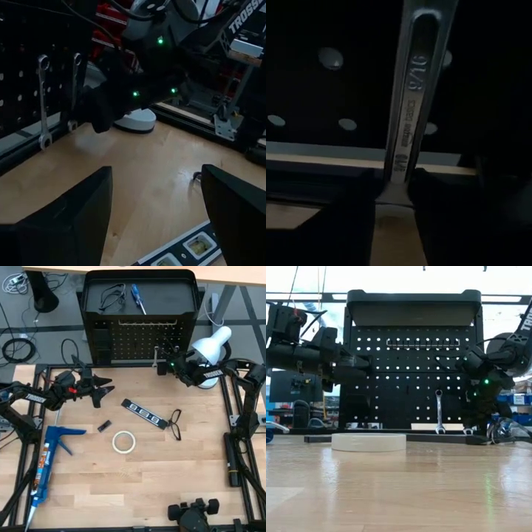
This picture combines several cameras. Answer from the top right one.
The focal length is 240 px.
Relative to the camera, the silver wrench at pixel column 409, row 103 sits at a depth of 3 inches.
